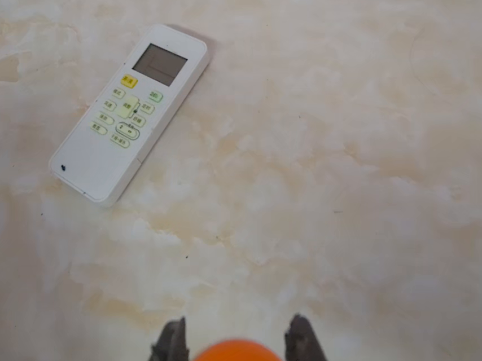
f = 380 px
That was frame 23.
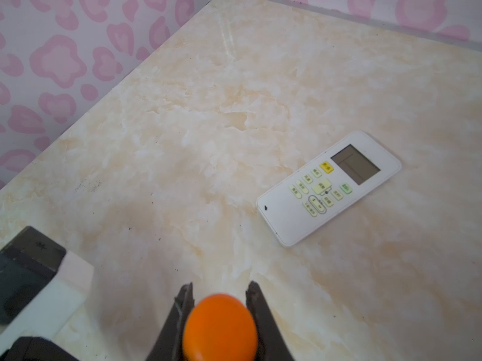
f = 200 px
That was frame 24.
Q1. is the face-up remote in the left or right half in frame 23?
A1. Left.

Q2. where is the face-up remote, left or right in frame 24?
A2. Right.

